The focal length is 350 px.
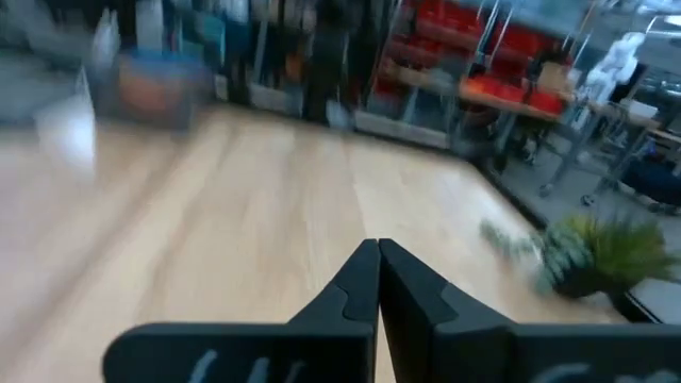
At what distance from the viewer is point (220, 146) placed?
49.7cm

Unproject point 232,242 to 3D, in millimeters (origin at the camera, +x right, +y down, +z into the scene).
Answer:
(-103, 46, 323)

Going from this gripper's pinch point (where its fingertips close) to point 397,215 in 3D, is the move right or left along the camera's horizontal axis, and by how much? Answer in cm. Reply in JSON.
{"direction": "right", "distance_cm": 6.5}

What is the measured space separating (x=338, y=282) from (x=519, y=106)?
3609 millimetres

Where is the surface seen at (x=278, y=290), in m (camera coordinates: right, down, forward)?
(-0.053, 0.081, 0.286)

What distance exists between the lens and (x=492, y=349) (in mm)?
39

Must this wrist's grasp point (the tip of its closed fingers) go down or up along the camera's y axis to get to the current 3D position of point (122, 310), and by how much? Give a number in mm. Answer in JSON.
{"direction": "down", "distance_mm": 61}

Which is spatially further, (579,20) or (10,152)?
(579,20)

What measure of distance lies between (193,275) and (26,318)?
0.100m

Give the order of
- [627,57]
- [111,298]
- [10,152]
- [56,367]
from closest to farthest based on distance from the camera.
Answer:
[56,367] → [111,298] → [10,152] → [627,57]

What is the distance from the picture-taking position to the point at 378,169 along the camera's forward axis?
0.593 metres

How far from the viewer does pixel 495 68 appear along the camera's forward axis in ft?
11.637

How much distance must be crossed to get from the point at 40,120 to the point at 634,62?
3.685 metres

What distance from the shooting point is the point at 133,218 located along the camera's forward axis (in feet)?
1.021

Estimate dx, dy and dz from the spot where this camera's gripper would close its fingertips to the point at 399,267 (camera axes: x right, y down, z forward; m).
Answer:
(0.003, -0.001, -0.027)

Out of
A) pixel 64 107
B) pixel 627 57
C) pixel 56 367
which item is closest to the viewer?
pixel 56 367

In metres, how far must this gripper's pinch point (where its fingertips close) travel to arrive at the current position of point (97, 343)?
0.201

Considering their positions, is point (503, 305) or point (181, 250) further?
point (503, 305)

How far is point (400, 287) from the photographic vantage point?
75 millimetres

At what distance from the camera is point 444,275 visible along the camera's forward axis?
0.375 meters

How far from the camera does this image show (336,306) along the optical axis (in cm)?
6.3

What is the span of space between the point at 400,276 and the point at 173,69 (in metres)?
0.533

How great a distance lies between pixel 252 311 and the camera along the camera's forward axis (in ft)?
0.856

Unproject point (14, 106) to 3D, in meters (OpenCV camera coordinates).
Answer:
(-0.409, -0.108, 0.424)

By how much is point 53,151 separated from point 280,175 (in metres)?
0.251

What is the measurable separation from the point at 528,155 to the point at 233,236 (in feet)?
13.391

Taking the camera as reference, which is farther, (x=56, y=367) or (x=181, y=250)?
(x=181, y=250)
